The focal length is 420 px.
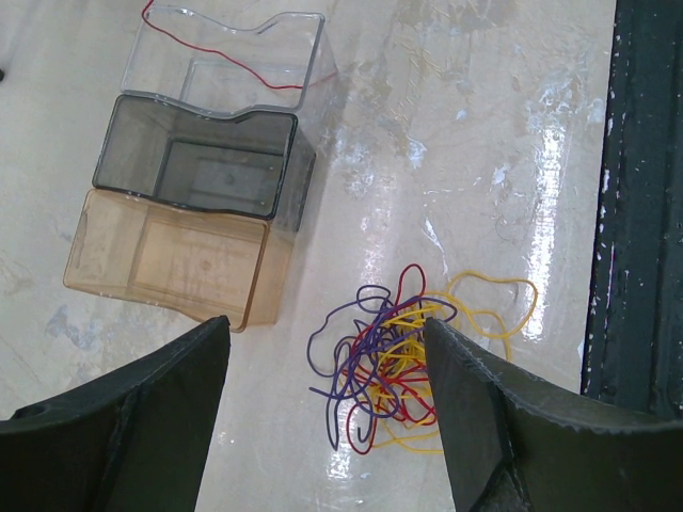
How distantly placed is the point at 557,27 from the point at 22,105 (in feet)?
1.74

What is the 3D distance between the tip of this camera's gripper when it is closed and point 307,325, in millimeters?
197

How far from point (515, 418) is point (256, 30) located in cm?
42.1

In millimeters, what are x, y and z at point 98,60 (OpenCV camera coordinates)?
(-260, -208, 428)

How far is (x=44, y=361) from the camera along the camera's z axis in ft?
1.28

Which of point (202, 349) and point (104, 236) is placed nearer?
point (202, 349)

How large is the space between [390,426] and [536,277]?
15.7cm

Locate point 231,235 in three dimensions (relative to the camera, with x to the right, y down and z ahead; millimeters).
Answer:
(-103, -21, 367)

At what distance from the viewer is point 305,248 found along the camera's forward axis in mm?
351

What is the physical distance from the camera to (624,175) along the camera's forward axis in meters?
0.30

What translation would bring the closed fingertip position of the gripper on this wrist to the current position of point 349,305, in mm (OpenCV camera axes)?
(9, 13, 188)

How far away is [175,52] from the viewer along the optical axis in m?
0.41

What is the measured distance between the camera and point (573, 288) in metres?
0.30

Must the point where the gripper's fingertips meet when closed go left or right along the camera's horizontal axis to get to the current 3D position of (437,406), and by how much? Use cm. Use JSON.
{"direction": "right", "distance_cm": 3.6}

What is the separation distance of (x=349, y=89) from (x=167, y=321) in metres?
0.26

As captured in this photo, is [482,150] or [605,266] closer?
[605,266]

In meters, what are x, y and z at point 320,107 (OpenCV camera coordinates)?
(-0.023, -0.127, 0.346)

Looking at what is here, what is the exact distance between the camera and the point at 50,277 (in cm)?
40.2

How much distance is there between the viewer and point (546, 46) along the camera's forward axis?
1.091 feet

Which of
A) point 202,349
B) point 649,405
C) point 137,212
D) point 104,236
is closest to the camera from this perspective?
point 202,349

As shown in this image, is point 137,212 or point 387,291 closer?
point 387,291

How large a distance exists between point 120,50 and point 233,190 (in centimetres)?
20.9

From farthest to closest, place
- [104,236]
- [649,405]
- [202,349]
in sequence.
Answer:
1. [104,236]
2. [649,405]
3. [202,349]

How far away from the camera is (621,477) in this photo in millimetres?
50

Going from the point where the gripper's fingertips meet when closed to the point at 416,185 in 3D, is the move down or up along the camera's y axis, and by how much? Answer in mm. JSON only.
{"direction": "up", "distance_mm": 85}

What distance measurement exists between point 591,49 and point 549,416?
36.0 cm

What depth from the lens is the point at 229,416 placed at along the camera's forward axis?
1.130ft
